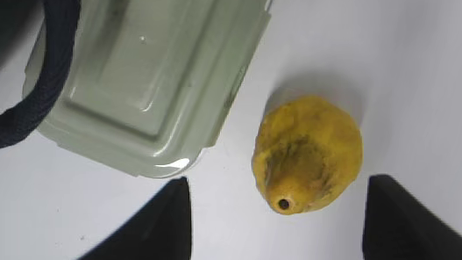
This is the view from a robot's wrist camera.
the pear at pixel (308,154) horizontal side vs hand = right
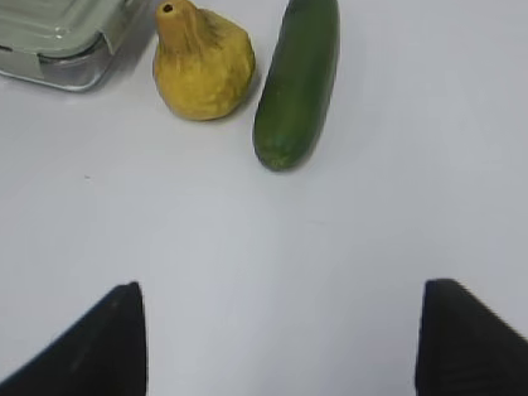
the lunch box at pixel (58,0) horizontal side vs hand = left
